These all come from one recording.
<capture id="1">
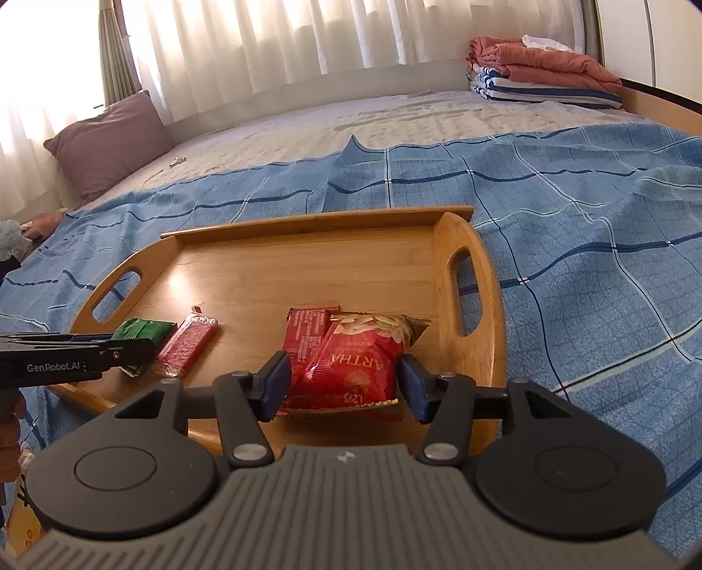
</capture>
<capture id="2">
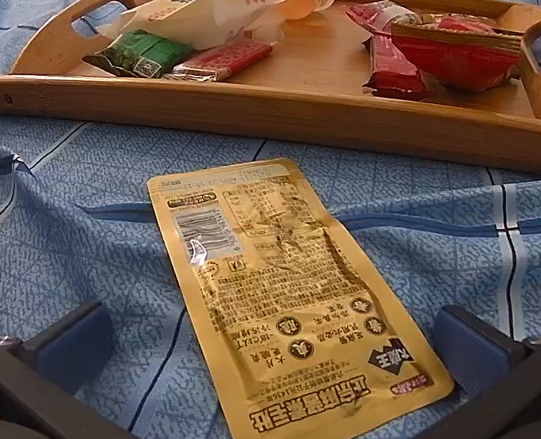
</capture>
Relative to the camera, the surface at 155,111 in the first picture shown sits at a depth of 133.3 cm.
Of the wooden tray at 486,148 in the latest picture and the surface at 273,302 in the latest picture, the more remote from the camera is the wooden tray at 486,148 in the latest picture.
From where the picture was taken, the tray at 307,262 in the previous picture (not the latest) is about 29.5 cm away.
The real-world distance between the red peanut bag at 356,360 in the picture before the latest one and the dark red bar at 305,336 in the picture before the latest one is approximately 7.4 cm.
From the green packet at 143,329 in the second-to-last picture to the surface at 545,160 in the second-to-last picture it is 55.2 cm.
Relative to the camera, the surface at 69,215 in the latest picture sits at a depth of 18.4 cm.
